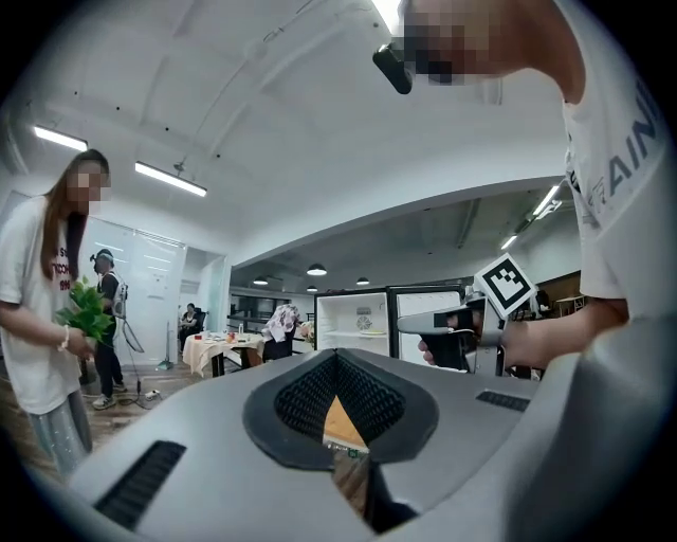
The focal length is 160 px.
(1) Along the viewing direction, how far away is the spot at pixel (188,229)?
A) 4.9 metres B) 1.3 metres C) 2.5 metres D) 9.4 metres
Solution: C
(2) How distant is the spot at pixel (272,249) from the spot at pixel (339,144)?
A) 2.1 metres B) 3.8 metres C) 7.0 metres
Solution: A
(3) How far back from the lens is the spot at pixel (272,249)?
A) 1.3 metres B) 2.6 metres C) 0.7 metres
Solution: B
(4) What margin of depth does the spot at pixel (287,186) have over the spot at pixel (284,371)?
A) 2.7 metres B) 5.8 metres C) 0.6 metres D) 1.2 metres
Solution: A
(5) Please report the distance between the lens and the spot at pixel (339,144).
A) 6.2 metres B) 1.3 metres C) 2.2 metres D) 3.7 metres
Solution: C
(6) Depth-wise, the spot at pixel (254,235) or the spot at pixel (318,363): which comes first?
A) the spot at pixel (318,363) B) the spot at pixel (254,235)
Solution: A
(7) Estimate how far the spot at pixel (254,235) lies from the spot at pixel (284,371) in the physical scene.
A) 2.0 metres B) 11.0 metres C) 3.6 metres D) 6.3 metres
Solution: C
